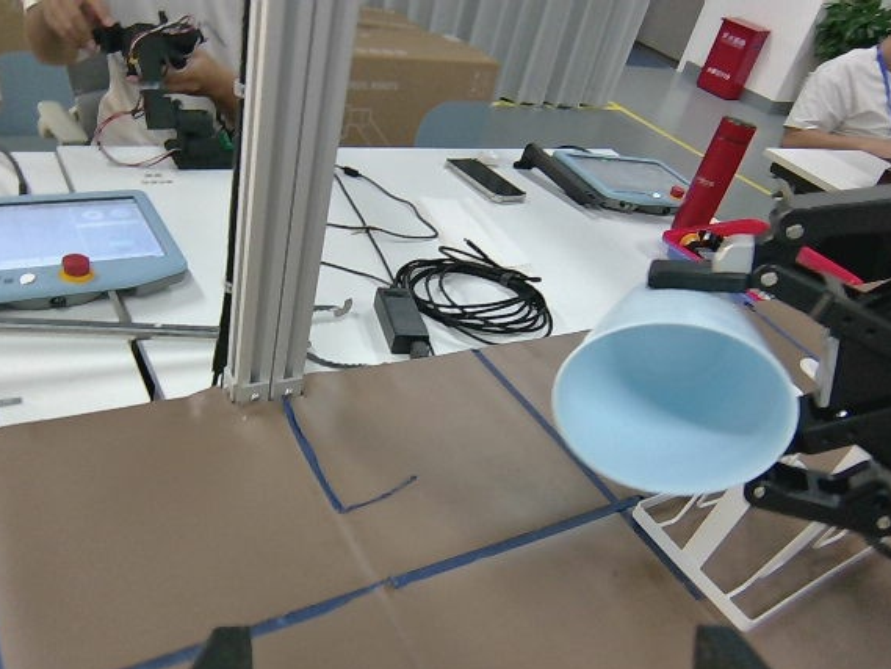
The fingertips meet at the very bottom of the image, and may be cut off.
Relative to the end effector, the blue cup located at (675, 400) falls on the right.
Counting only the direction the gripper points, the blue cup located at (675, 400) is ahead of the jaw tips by 0.219 m.
